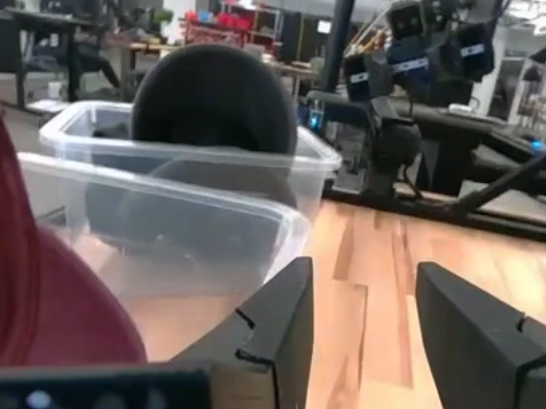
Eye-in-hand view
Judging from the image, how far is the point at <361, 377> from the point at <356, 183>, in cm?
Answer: around 42.5 cm
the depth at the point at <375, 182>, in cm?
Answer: around 70.7 cm
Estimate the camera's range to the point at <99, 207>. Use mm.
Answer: around 367 mm
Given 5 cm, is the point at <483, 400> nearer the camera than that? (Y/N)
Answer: N
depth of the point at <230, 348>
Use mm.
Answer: around 64 mm
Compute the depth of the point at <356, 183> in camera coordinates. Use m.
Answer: around 0.714 m
